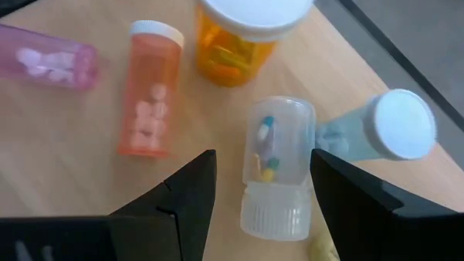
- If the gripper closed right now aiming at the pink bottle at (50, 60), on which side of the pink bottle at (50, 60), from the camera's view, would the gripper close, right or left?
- right
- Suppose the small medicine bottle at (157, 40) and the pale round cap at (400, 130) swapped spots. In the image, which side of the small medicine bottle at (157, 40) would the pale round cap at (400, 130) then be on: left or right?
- left
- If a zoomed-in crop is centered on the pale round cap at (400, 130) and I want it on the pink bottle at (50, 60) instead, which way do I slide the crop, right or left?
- left
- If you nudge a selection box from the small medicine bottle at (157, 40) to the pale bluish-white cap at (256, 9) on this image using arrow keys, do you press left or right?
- right
